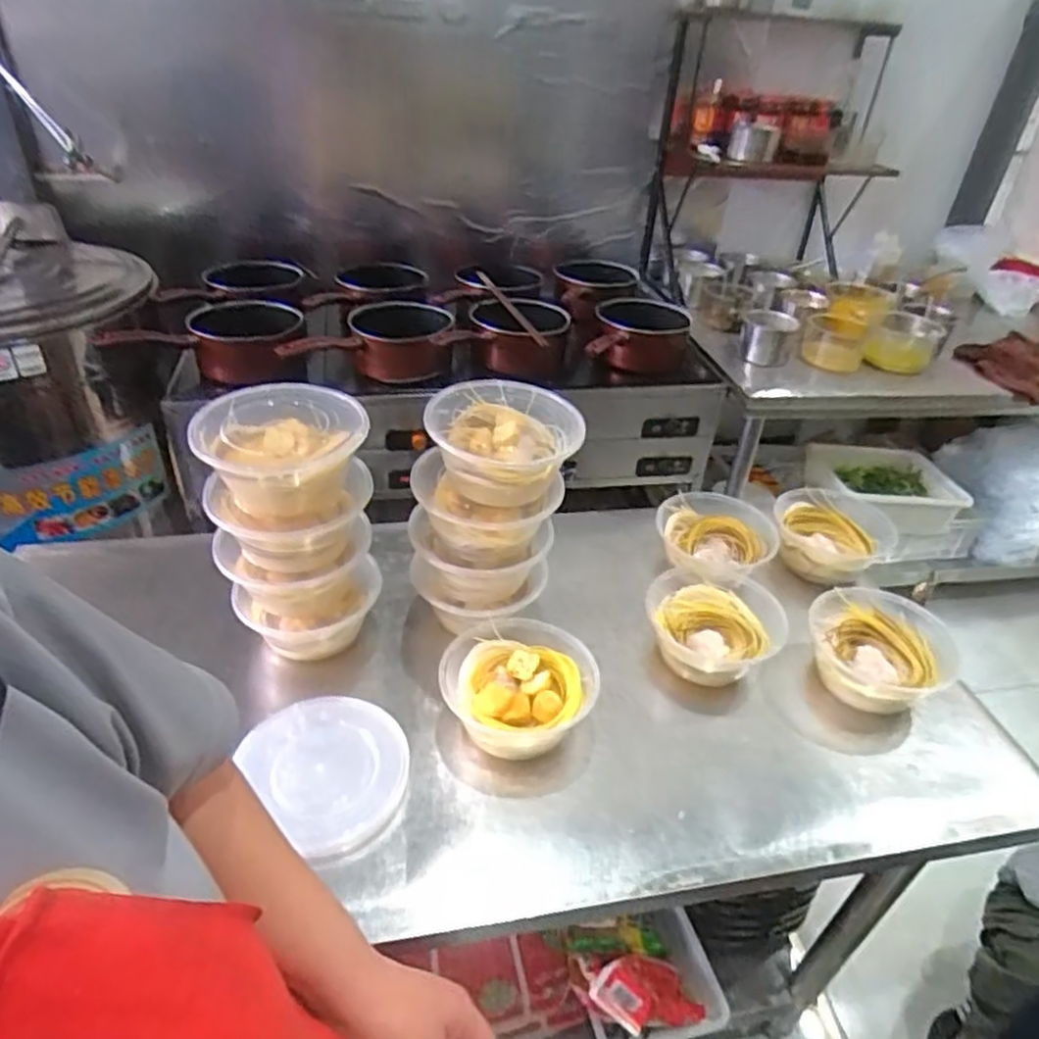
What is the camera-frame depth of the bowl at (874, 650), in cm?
88.3
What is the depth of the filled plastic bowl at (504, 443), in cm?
78.4
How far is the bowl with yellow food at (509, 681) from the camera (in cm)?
78.8
